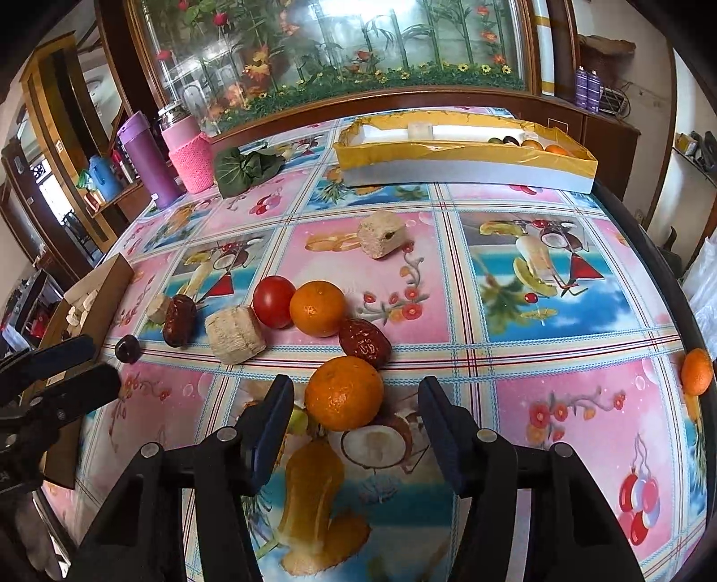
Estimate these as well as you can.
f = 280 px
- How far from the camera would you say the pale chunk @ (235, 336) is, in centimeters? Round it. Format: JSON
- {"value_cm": 15}
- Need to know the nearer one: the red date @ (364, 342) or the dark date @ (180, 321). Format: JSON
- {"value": "red date"}
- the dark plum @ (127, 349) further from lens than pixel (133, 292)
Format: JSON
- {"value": false}
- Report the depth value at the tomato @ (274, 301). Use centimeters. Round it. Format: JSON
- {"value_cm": 16}
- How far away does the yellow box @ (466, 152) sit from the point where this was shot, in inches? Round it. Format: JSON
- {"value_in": 8}
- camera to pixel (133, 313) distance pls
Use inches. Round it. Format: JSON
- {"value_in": 9}
